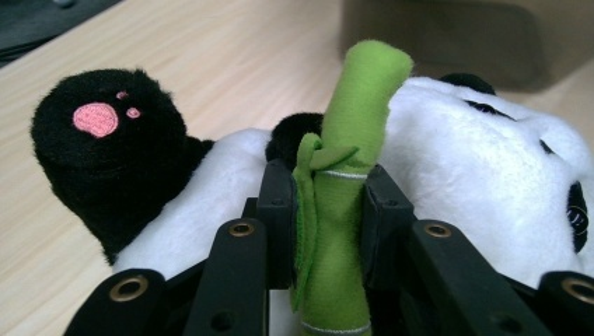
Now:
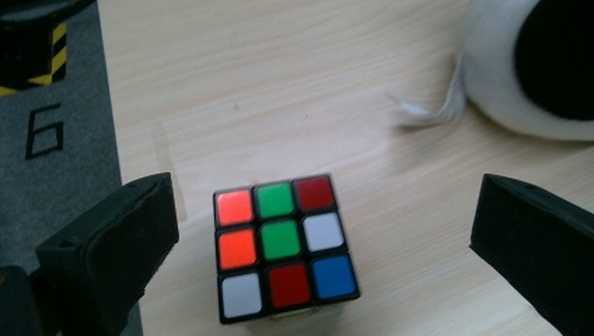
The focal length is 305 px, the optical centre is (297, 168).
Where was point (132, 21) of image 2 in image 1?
out of view
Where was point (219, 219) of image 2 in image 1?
out of view
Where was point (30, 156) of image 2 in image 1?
out of view
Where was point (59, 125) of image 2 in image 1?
out of view
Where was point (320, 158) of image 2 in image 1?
out of view
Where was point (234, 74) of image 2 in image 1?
out of view
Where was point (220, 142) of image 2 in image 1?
out of view
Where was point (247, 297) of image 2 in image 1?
out of view
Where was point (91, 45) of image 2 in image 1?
out of view
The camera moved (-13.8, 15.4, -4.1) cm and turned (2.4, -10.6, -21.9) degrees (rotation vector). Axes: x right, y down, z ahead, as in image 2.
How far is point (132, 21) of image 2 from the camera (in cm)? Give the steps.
Match in image 1: out of view, so can't triangulate
Estimated depth: about 28.8 cm
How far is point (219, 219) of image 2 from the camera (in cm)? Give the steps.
Match in image 1: out of view, so can't triangulate
Estimated depth: about 13.5 cm
